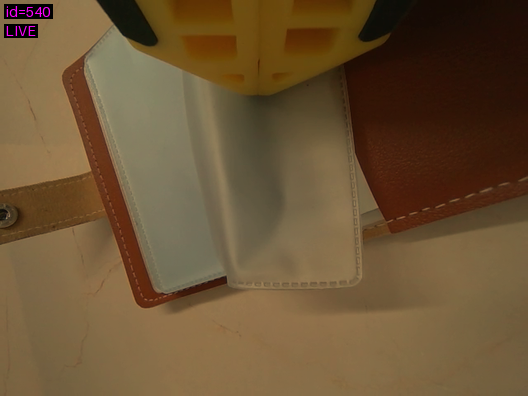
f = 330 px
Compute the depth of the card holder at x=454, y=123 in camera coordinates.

The camera is 70 mm from the card holder at x=454, y=123.

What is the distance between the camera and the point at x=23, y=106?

Its depth is about 196 mm.

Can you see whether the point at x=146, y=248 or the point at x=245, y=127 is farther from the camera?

The point at x=146, y=248 is further.

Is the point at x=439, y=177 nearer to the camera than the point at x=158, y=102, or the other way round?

The point at x=439, y=177, it seems.

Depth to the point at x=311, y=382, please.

Maybe 104 mm.

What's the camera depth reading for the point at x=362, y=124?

Approximately 79 mm.

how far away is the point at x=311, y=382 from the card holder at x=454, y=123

Around 87 mm, point to point.

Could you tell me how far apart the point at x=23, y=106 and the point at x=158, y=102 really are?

I get 143 mm.

